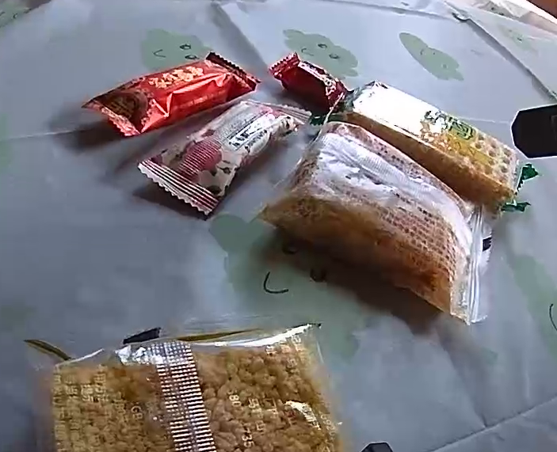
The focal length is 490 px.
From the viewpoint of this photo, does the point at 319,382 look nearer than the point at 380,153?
Yes

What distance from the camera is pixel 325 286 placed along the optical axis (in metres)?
0.165

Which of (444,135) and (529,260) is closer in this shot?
(529,260)

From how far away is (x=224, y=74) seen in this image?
0.228m

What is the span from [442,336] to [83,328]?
0.119 m

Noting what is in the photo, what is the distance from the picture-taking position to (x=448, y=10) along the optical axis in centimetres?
43.9

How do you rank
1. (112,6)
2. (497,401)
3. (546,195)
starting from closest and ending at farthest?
1. (497,401)
2. (546,195)
3. (112,6)

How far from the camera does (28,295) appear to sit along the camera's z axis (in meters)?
0.138

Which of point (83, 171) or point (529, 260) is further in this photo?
point (529, 260)

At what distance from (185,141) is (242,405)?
116 mm

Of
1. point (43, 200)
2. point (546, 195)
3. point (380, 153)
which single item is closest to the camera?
point (43, 200)

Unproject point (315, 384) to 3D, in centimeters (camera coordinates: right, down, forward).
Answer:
(1.0, 3.8, 11.4)

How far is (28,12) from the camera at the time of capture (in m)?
0.276

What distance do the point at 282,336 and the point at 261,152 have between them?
10.7 centimetres

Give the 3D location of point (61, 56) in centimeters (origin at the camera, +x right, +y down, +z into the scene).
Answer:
(-11.7, -10.1, 24.5)

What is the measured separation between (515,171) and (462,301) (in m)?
0.092

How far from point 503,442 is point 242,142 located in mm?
146

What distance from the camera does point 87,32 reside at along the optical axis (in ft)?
0.881

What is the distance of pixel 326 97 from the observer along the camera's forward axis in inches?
9.68

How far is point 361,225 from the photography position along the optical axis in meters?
0.164

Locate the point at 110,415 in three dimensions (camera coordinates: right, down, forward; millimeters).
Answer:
(-36, 41, 95)

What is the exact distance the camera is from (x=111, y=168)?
186mm

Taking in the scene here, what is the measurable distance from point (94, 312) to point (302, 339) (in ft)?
0.210
